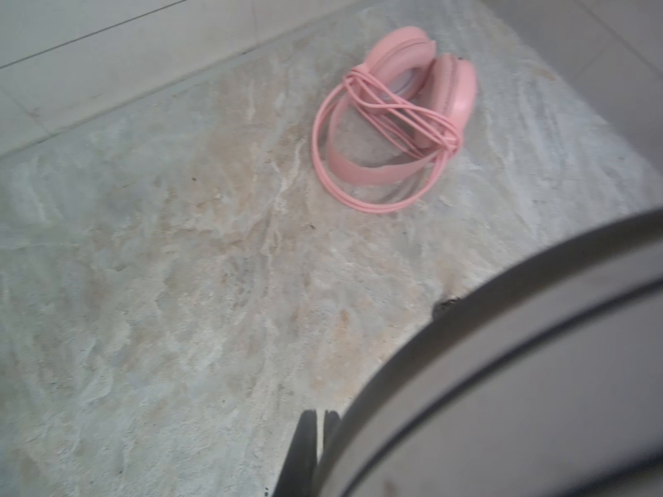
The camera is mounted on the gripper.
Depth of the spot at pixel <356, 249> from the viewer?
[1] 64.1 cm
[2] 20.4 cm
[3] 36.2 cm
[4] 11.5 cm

3

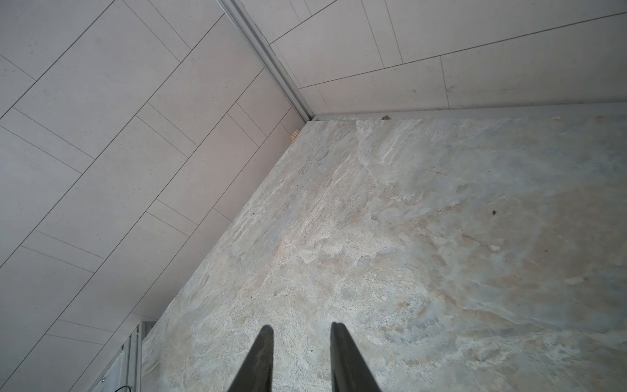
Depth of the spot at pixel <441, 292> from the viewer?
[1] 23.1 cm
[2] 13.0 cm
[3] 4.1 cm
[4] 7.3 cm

1

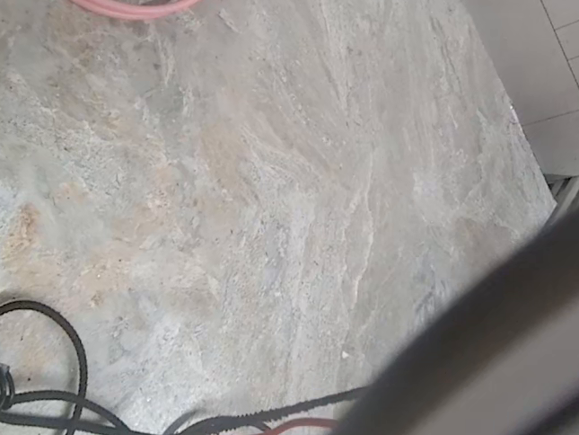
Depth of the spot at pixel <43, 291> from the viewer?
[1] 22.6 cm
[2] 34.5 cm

2

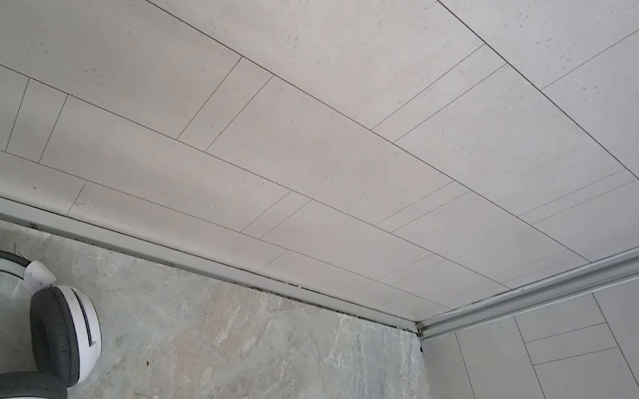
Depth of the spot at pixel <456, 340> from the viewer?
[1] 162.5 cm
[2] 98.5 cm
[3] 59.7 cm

2

